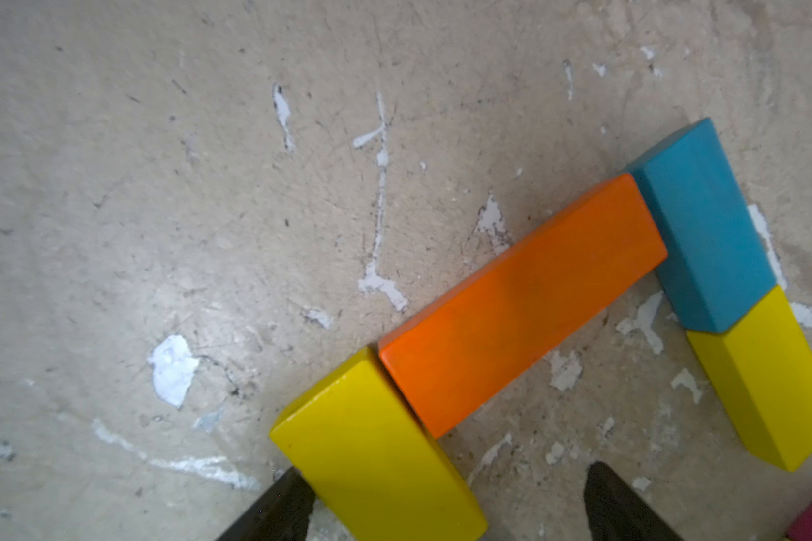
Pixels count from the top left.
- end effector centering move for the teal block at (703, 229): 8.1 centimeters to the right, then 5.7 centimeters up
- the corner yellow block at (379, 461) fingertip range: 2.2 centimeters
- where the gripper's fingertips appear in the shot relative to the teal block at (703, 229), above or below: below
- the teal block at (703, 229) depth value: 10.6 centimeters
